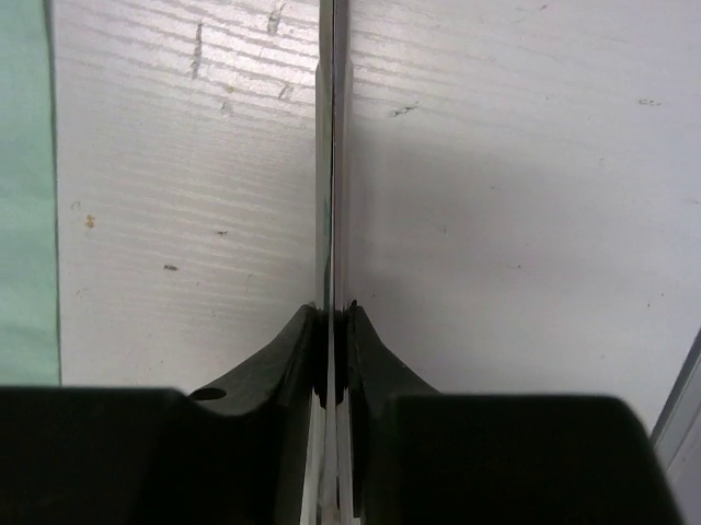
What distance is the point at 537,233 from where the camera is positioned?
145 mm

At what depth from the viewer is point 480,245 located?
146mm

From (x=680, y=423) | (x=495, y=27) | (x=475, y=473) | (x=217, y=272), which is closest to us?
(x=475, y=473)

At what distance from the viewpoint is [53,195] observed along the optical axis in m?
0.14

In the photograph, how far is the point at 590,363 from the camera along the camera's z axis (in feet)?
0.53

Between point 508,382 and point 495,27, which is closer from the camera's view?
point 495,27

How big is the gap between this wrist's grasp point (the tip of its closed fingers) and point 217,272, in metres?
0.04

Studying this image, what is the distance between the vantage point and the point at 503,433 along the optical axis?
32mm

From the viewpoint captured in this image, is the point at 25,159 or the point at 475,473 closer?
the point at 475,473

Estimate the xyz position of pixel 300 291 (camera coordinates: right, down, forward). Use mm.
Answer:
(-17, 8, 149)

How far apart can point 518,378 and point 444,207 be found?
0.07 m

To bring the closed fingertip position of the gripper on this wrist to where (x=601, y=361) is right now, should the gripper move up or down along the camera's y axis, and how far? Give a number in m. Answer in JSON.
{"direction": "down", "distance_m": 0.019}

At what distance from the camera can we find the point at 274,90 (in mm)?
129

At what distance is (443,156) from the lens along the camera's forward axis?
137mm

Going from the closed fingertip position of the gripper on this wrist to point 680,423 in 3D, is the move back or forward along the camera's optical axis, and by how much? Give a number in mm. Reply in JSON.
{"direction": "forward", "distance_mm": 21}

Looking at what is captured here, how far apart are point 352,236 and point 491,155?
0.05 meters

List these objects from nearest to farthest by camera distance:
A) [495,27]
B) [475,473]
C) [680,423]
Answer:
[475,473] < [495,27] < [680,423]

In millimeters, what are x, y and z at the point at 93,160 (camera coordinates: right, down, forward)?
(-81, -34, 134)

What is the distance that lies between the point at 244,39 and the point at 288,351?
0.300 feet

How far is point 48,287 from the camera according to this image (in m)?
0.14

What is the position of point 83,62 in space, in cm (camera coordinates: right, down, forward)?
(-7.9, -6.1, 12.5)

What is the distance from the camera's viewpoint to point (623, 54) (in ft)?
0.42

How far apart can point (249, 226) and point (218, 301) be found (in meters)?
0.03

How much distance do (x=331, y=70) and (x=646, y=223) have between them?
11.7 centimetres

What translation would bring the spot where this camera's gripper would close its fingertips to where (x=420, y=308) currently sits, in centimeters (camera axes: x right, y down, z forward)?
(3.1, -0.2, 0.3)

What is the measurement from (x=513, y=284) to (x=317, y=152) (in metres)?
0.08

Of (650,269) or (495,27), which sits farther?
(650,269)
